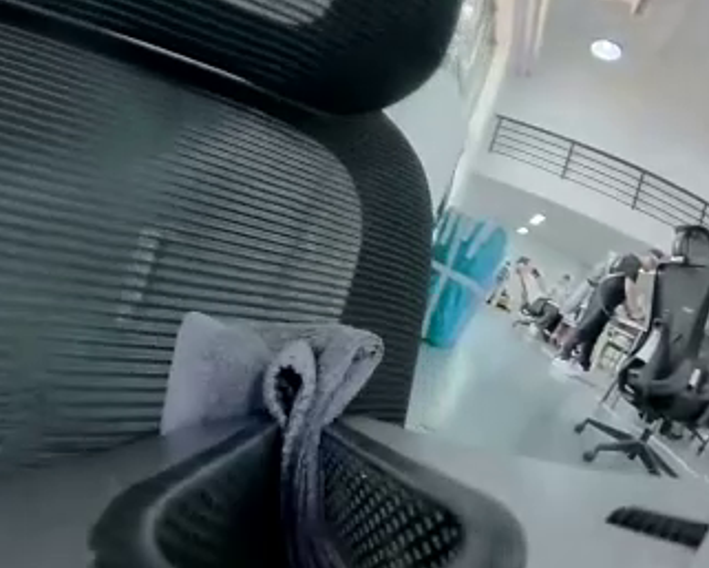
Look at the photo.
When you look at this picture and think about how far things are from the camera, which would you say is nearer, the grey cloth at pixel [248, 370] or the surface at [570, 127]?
The grey cloth at pixel [248, 370]
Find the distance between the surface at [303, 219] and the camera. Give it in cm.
16.7 cm
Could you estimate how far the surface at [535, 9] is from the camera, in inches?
162.5 in
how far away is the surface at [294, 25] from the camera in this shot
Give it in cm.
11.0 cm
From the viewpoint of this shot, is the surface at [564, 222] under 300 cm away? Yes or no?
No
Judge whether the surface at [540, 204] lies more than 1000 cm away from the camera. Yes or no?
No
